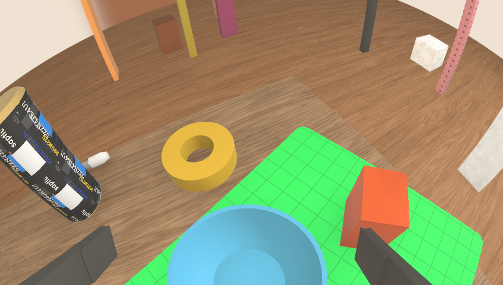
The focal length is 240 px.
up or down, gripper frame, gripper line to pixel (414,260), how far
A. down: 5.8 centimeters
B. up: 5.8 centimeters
A
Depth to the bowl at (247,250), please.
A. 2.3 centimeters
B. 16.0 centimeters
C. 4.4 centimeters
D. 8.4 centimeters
B
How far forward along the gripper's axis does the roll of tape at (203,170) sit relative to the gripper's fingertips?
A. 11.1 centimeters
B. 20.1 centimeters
A
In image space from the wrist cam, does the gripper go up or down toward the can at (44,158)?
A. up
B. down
A
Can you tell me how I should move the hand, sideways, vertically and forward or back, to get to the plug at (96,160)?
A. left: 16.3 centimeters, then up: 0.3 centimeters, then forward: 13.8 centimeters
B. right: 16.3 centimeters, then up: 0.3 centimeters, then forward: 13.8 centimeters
A
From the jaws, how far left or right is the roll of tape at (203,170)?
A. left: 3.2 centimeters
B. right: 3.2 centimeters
A
